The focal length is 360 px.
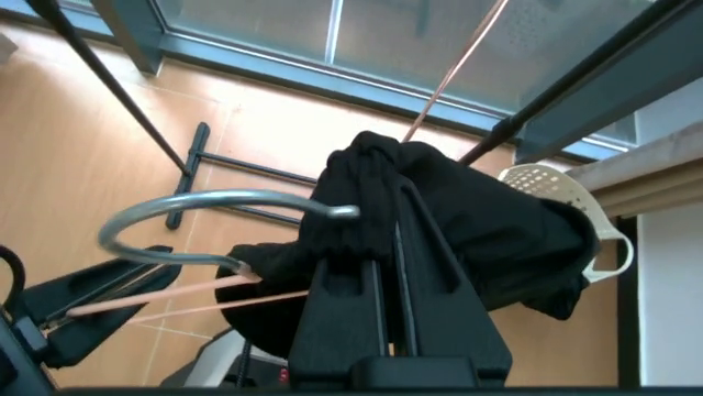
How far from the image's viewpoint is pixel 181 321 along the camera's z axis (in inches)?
44.13

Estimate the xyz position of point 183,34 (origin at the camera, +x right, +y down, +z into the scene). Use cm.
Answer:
(-61.5, -60.7, 132.2)

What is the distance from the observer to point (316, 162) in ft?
4.29

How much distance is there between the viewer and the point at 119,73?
1.32 meters

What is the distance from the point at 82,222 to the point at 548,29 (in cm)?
156.0

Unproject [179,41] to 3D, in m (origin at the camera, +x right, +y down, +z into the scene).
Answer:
(-0.630, -0.581, 1.320)

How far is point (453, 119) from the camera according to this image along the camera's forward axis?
134.4 centimetres

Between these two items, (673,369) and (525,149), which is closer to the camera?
(673,369)

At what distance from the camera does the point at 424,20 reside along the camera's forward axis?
1031mm

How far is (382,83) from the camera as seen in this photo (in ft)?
4.40

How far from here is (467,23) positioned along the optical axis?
100.9cm

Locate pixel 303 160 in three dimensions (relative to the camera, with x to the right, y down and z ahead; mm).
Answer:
(-159, -132, 1304)

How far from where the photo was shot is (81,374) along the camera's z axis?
3.405 feet

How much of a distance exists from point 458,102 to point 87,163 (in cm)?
136.9

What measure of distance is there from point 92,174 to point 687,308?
197.3cm

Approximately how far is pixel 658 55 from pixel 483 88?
19.68 inches

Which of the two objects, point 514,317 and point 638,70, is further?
point 514,317

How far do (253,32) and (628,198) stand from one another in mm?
1391

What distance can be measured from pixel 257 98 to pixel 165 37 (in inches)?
16.03

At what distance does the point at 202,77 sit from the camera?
53.09 inches
